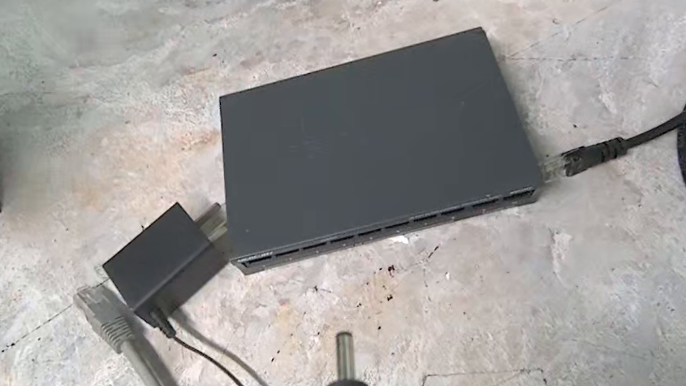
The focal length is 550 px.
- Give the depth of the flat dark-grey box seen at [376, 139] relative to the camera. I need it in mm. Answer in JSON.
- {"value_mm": 296}
